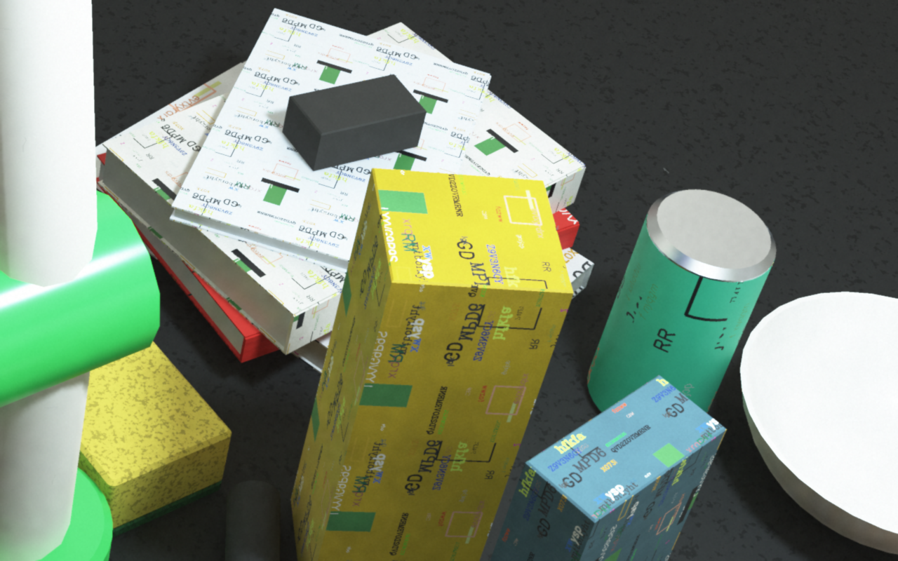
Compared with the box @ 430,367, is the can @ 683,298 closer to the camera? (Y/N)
N
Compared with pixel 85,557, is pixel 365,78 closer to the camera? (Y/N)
N
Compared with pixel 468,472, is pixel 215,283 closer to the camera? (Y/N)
N
